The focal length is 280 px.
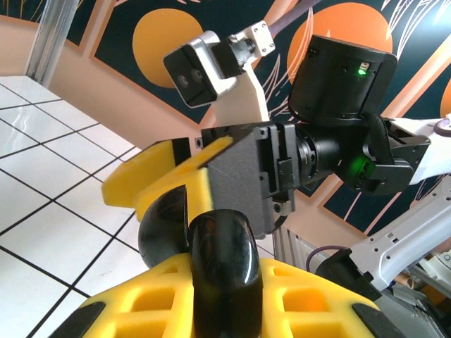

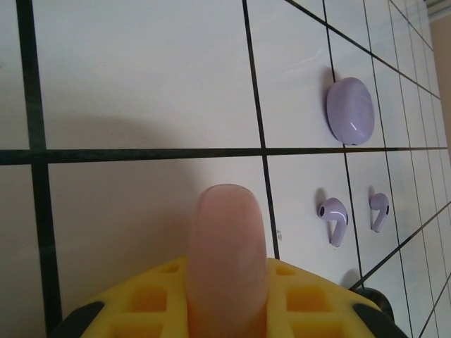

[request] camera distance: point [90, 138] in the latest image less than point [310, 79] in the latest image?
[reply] yes
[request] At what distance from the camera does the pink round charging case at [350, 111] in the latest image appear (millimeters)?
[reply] Around 188 mm.
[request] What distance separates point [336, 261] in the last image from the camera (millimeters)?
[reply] Somewhere near 186 mm.
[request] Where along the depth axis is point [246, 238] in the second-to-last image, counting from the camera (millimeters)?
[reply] Estimated at 80 mm.
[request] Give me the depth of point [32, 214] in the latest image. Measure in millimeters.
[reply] Depth: 74 mm.
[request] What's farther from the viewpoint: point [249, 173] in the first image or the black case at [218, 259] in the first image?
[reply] Point [249, 173] in the first image is deeper.
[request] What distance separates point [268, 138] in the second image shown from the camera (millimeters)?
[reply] Estimated at 149 mm.
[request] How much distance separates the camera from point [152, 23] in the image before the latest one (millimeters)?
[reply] About 645 mm from the camera.
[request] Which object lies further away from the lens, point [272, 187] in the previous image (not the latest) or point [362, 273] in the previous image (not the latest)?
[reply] Looks like point [362, 273] in the previous image (not the latest).
